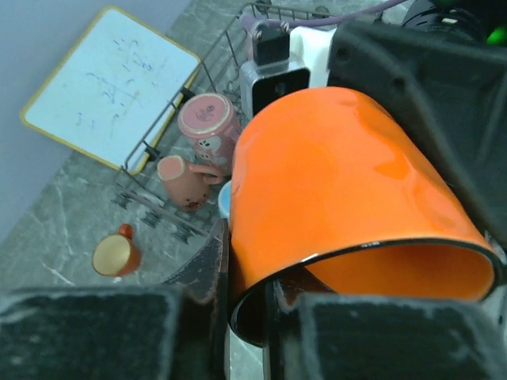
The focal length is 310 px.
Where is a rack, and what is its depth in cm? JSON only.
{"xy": [217, 70], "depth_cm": 67.6}
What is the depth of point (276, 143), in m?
0.118
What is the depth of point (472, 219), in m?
0.111
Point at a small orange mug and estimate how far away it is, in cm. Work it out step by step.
Pixel: (116, 257)
Opposite edges: (92, 259), (135, 246)
Span in the image = √((135 − 92)² + (259 − 246)²) = 45 px
Physical span ≈ 6.9 cm
Depth = focal length × physical span / span in the image = 310 × 6.9 / 45 = 47.5 cm
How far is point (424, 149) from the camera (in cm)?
12.7
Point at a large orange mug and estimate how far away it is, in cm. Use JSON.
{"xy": [354, 207], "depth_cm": 8.8}
